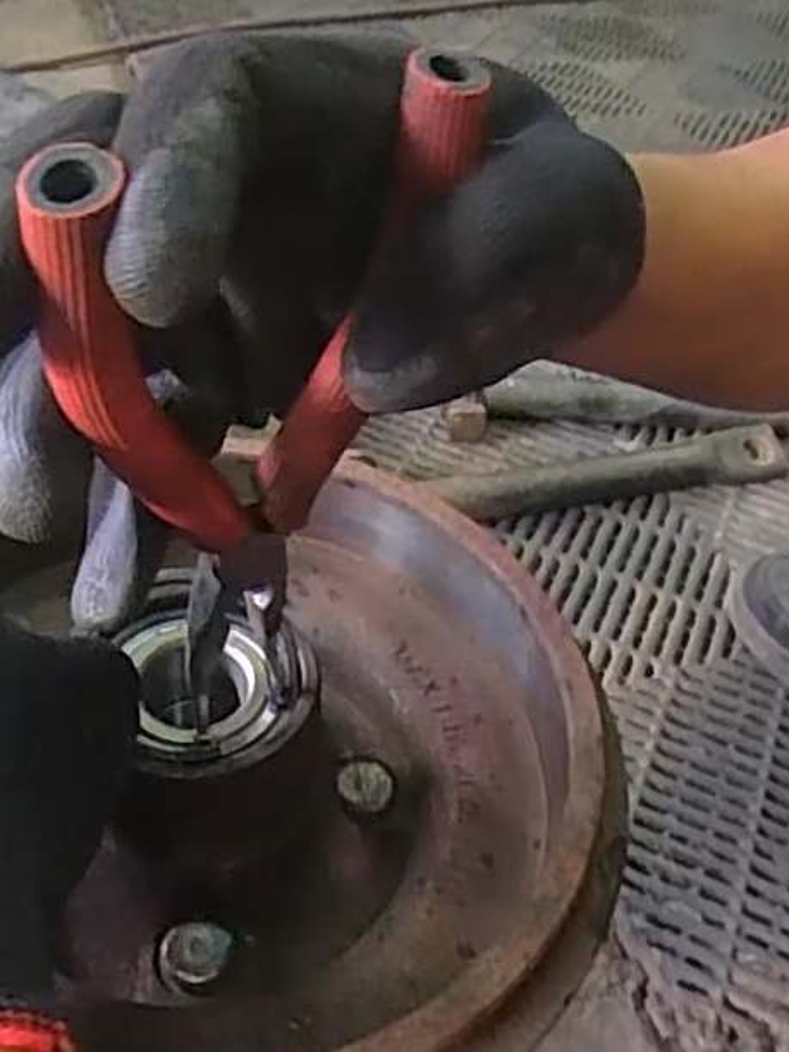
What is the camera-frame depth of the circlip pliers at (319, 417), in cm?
21.0
